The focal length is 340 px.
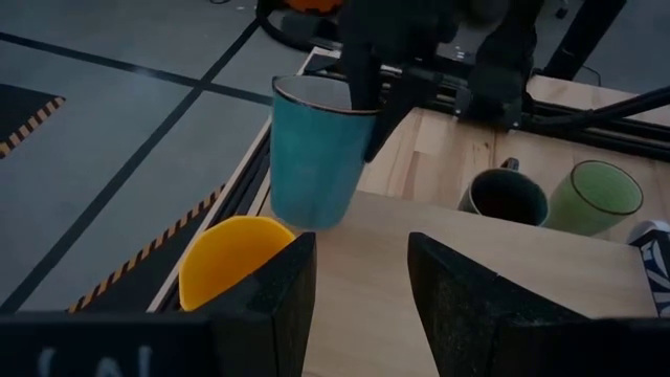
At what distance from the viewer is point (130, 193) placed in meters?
1.601

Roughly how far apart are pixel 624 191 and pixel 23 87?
9.386 ft

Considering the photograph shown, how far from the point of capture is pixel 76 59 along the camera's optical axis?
7.295ft

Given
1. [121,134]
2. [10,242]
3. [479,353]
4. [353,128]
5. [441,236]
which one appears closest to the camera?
[479,353]

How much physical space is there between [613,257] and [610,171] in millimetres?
177

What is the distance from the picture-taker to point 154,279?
1.357 m

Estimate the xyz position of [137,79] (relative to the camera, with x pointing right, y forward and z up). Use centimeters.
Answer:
(-125.9, 211.6, 71.1)

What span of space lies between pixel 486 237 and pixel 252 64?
7.144 feet

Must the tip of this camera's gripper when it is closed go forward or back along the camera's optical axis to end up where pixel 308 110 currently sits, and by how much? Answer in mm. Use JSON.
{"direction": "forward", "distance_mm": 137}

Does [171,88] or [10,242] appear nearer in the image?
[10,242]

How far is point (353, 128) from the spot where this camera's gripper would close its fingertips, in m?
0.163

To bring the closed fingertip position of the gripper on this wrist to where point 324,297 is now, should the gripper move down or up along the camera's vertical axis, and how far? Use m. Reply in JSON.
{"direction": "down", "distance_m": 0.083}

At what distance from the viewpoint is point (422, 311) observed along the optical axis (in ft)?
0.307

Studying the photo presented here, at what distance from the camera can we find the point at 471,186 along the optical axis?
1.446 feet

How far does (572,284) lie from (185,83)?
225.4 cm

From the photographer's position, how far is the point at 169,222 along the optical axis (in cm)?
151.2

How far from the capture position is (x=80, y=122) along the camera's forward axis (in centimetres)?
188.2

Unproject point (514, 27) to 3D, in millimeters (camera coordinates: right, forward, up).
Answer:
(252, 478, 234)

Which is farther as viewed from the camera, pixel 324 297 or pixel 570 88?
pixel 570 88

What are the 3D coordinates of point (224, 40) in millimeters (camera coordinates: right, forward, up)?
(-797, 2379, 1071)

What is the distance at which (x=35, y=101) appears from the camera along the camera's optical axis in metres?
1.941

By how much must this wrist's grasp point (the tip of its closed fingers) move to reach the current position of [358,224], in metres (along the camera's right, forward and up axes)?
(0.013, 0.263, -0.017)

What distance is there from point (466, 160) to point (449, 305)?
58.0 cm

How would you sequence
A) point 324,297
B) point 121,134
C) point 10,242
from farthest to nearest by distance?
point 121,134 → point 10,242 → point 324,297

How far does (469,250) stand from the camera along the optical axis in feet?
1.166

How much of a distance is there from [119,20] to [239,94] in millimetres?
1337
